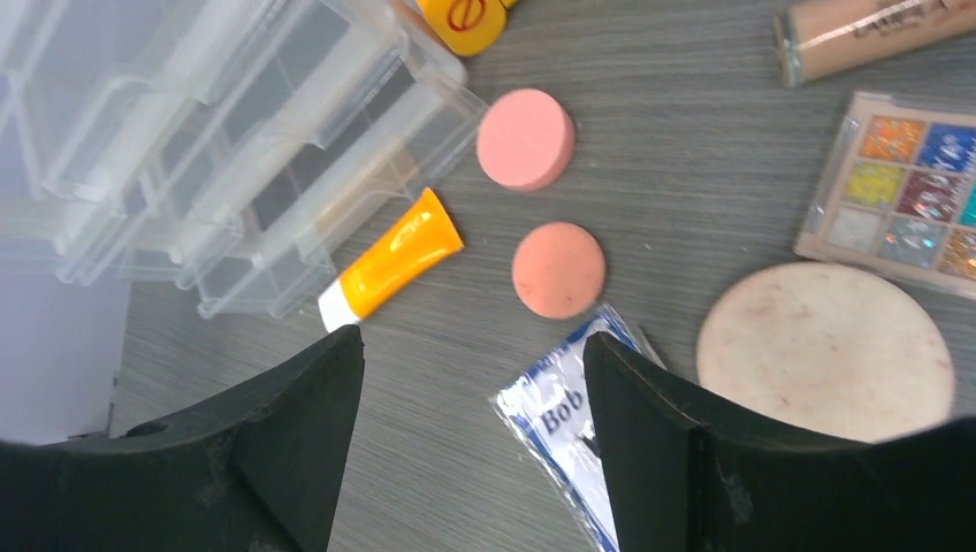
Q: From the gripper, is the colourful palette seen at 892,212 toward the left or right edge of the image?
A: Right
Q: If the goal is alignment with the white organizer seen at 296,140, is the correct sideways move for the gripper right or left?
A: Left
